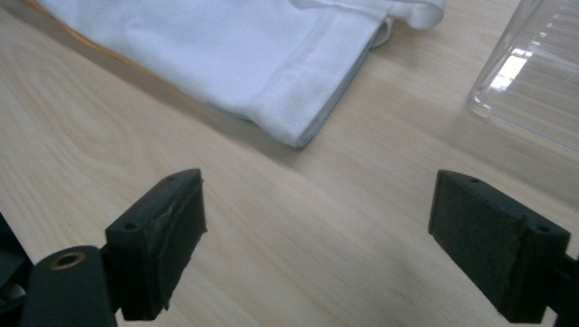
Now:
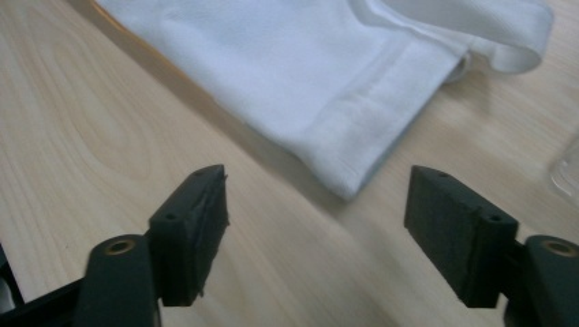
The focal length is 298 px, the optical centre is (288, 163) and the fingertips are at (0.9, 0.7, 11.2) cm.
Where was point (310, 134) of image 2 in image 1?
[257, 98]
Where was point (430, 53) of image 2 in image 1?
[355, 21]
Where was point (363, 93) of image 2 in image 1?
[301, 61]
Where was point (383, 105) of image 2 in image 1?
[318, 68]
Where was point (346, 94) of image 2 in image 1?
[286, 65]
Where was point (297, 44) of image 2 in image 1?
[245, 34]
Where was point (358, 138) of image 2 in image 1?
[299, 97]
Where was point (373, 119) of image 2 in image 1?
[311, 80]
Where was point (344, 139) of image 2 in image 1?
[286, 98]
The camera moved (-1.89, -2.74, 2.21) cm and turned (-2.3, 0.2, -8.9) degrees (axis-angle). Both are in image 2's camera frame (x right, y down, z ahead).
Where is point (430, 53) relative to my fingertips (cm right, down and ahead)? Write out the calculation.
In image 1: (355, 21)
Lens distortion: small
Corrected for the turn = (355, 21) rotated by (2.3, -0.2, 8.9) degrees = (378, 19)
Disparity in x = 378 - 430 = -52 px
Pixels from centre = 378 - 288 = 90 px
Depth = (focal length * move right - pixels from centre * move ahead) / disparity = (298 * (-1.89) - 90 * 2.21) / (-52) = (-563.22 - 198.9) / (-52) = -762.12 / (-52) = 14.7 cm
Right of the camera = (x - centre x) * depth / focal length = (430 - 288) * 14.7 / 298 = 7.0 cm
Down from the camera = (y - centre y) * depth / focal length = (53 - 163) * 14.7 / 298 = -5.4 cm
Offset = (right, down, depth) - fingertips = (7.0, -5.4, 14.7) - (0.9, 0.7, 11.2) = (6.1, -6.1, 3.5) cm
Between the fingers? no
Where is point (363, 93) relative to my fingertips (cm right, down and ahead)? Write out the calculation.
In image 1: (301, 61)
Lens distortion: small
Corrected for the turn = (301, 61) rotated by (2.3, -0.2, 8.9) degrees = (317, 51)
Disparity in x = 317 - 363 = -46 px
Pixels from centre = 317 - 288 = 29 px
Depth = (focal length * move right - pixels from centre * move ahead) / disparity = (298 * (-1.89) - 29 * 2.21) / (-46) = (-563.22 - 64.09) / (-46) = -627.31 / (-46) = 13.6 cm
Right of the camera = (x - centre x) * depth / focal length = (363 - 288) * 13.6 / 298 = 3.4 cm
Down from the camera = (y - centre y) * depth / focal length = (93 - 163) * 13.6 / 298 = -3.2 cm
Offset = (right, down, depth) - fingertips = (3.4, -3.2, 13.6) - (0.9, 0.7, 11.2) = (2.5, -3.9, 2.4) cm
Between the fingers? no
